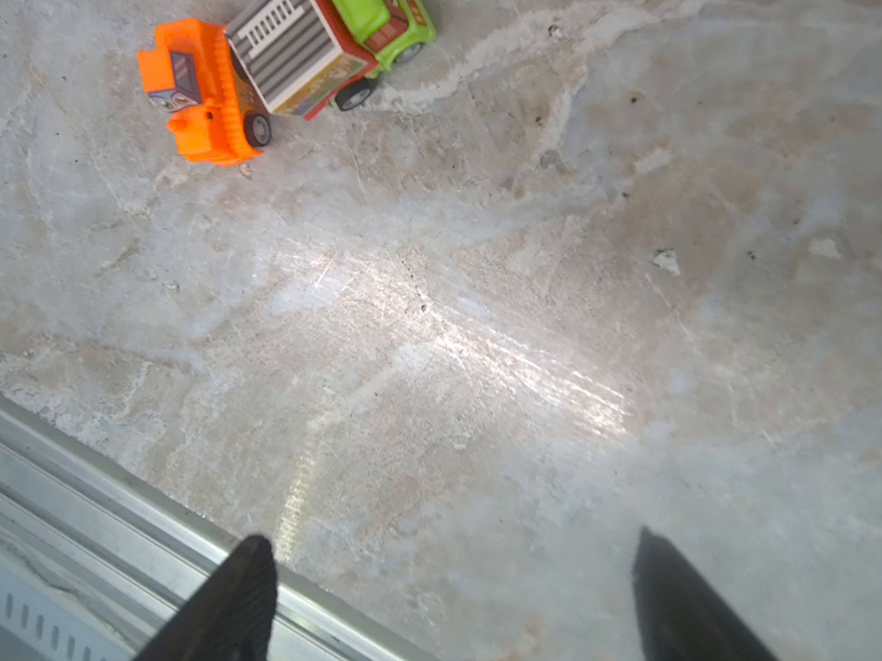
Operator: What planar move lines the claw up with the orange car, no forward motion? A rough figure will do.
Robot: Left 3 inches, then up 2 inches.
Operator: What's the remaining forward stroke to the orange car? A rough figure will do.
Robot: Roughly 5 inches.
